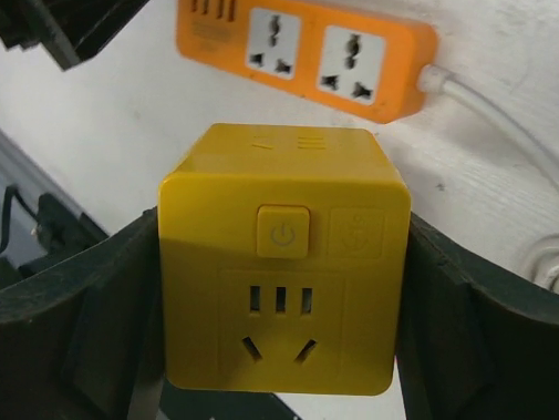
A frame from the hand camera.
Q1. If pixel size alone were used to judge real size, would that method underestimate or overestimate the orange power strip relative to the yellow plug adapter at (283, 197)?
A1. underestimate

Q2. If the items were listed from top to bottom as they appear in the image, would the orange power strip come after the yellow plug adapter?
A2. no

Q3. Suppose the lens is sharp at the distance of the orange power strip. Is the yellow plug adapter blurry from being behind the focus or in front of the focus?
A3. in front of the focus

